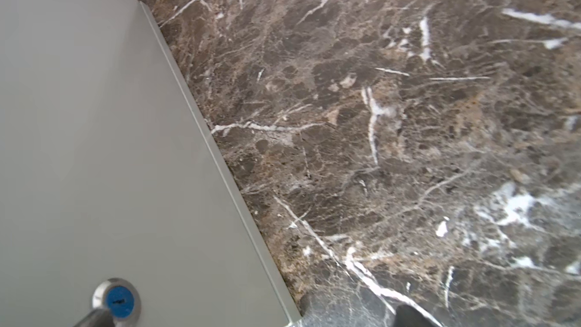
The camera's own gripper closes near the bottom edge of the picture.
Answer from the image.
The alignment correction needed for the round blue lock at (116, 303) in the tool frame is 2.7 in left and 1.7 in down.
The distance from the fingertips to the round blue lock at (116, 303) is 3.6 in.
